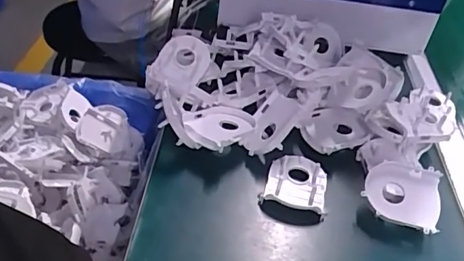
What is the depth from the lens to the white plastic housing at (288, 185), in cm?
52.1
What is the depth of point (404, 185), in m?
0.497
